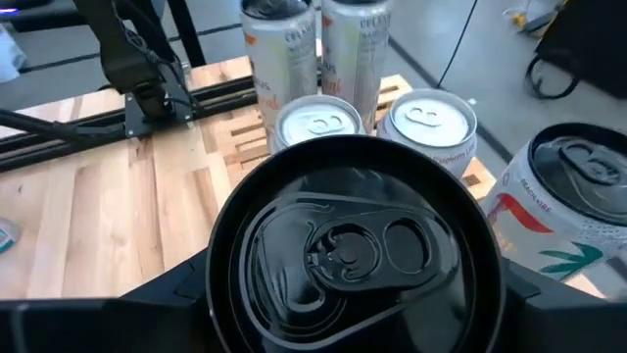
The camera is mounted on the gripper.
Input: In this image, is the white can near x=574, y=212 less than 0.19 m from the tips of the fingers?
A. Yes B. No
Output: A
